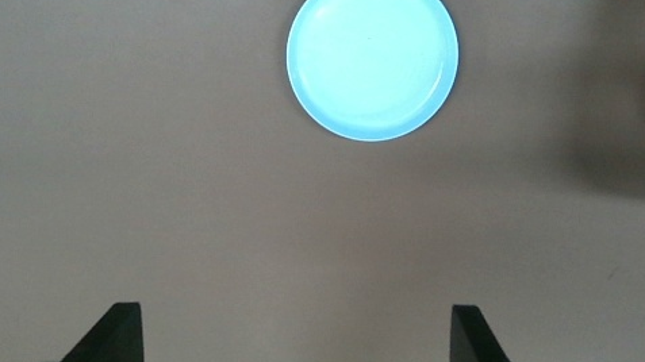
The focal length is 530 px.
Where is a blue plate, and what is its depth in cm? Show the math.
Pixel: (371, 53)
Edges: (287, 55), (457, 55)
Apparent size = 457 - 287 = 170 px
True size ≈ 18.5 cm
Distance = focal length × true size / apparent size = 530 × 18.5 / 170 = 57.7 cm
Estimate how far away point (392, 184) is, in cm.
61.6
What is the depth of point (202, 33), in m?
0.588
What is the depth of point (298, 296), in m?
0.653
